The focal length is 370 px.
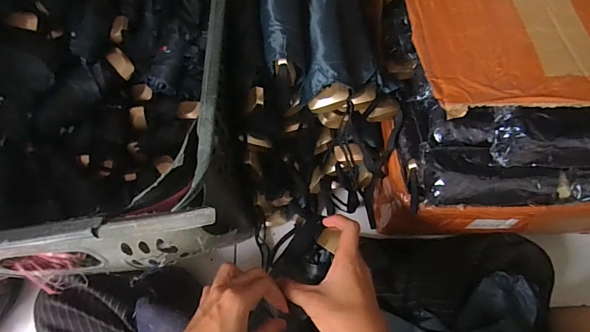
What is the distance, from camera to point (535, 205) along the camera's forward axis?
1.502 feet

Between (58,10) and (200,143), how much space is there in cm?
37.0

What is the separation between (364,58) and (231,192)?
0.787 feet

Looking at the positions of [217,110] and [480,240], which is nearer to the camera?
[217,110]

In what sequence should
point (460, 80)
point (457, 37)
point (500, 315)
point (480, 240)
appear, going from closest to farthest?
point (460, 80) < point (457, 37) < point (500, 315) < point (480, 240)

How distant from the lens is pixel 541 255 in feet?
1.646

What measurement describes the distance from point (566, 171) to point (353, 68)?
11.21 inches

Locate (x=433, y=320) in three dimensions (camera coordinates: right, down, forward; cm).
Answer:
(17.1, 19.1, 45.4)

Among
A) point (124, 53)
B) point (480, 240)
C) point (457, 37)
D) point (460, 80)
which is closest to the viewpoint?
point (460, 80)

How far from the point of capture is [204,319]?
312 millimetres

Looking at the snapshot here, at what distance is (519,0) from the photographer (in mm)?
422

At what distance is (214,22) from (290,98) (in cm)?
12.3

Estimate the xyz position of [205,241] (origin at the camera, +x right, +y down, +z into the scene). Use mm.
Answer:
(-87, 73, 362)

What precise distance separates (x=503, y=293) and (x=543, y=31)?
302 millimetres

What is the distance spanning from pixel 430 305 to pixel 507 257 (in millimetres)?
123

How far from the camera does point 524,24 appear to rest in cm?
39.8

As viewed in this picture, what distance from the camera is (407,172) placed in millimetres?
469

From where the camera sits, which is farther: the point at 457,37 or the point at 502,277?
the point at 502,277

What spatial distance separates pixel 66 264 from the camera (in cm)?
36.7

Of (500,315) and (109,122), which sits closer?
(500,315)

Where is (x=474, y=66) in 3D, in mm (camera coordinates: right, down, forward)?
(176, -97, 367)

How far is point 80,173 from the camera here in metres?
0.579

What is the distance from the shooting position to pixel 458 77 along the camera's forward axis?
0.357 metres
